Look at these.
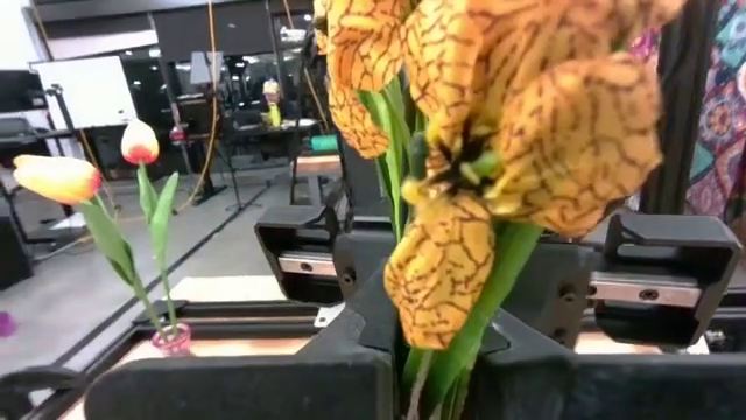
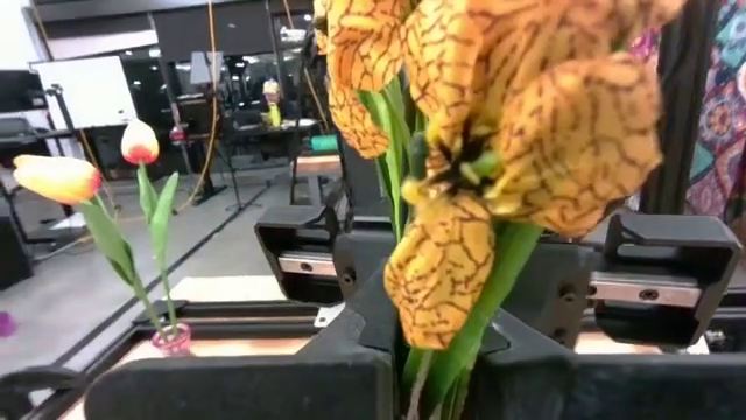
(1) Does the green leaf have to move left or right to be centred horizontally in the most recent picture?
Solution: Right.
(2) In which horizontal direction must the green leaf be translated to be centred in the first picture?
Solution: Right.
